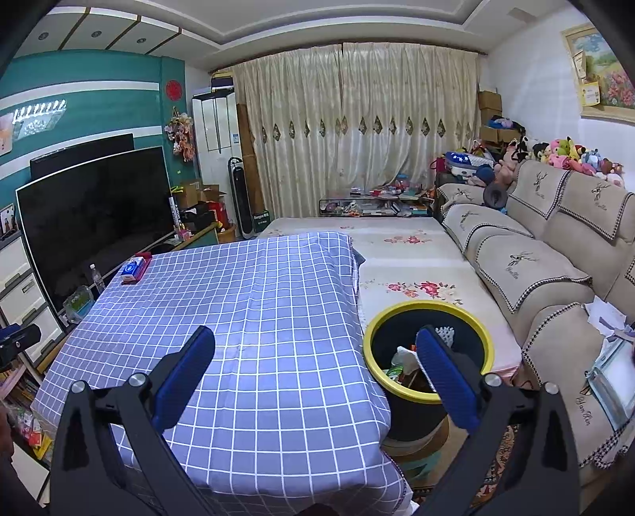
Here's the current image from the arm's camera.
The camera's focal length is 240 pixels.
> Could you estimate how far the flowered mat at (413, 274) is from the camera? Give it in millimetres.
1423 millimetres
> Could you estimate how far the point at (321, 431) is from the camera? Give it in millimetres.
206 millimetres
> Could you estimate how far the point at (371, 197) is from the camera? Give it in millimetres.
2587 millimetres
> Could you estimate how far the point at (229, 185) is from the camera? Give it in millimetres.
2514 millimetres
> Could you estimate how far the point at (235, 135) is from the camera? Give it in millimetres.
2370 millimetres
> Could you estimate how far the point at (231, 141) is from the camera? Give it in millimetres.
2384 millimetres
